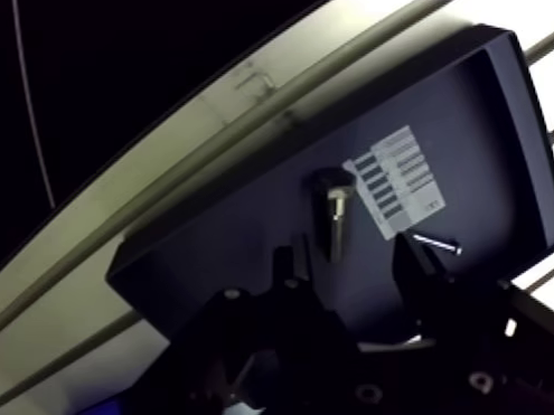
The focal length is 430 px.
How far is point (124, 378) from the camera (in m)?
0.27
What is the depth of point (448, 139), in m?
0.19
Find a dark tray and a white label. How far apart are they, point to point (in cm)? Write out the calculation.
Dark tray: at (456, 94), depth ≈ 18.0 cm
White label: at (396, 185), depth ≈ 20.0 cm
Gap across the image ≈ 4.8 cm
Depth gap = 20.0 - 18.0 = 2.0 cm
Straight-line distance = sqrt(gap across the image^2 + depth gap^2) = sqrt(4.8^2 + 2.0^2) = 5.2 cm
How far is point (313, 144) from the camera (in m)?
0.16
